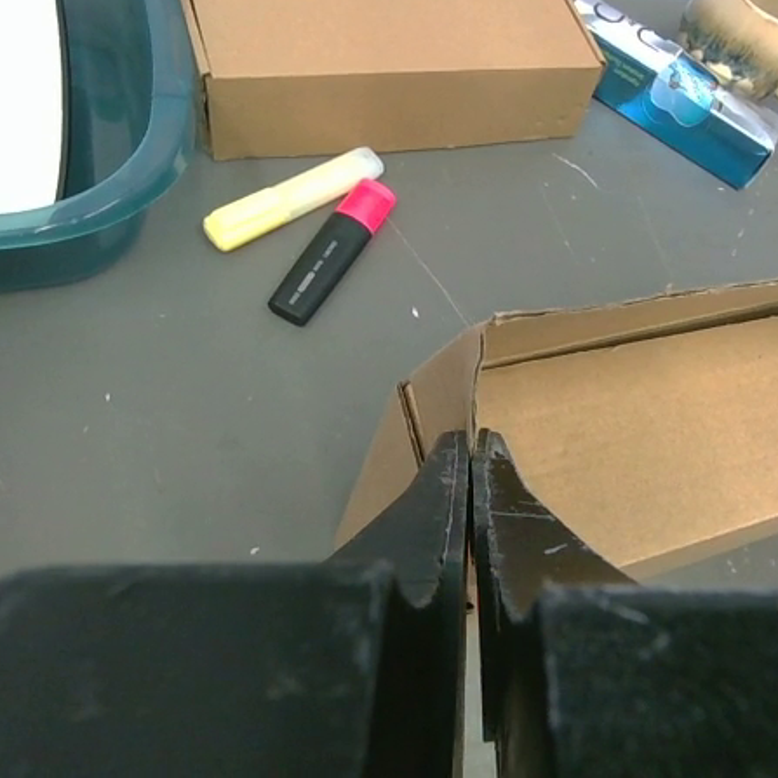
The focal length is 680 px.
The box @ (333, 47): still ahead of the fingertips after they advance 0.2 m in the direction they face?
yes
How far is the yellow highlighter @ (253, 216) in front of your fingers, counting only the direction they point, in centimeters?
22.8 cm in the pointing direction.
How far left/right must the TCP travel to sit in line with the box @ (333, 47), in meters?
About 0.084 m to the left.
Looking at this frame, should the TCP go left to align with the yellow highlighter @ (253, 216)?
yes
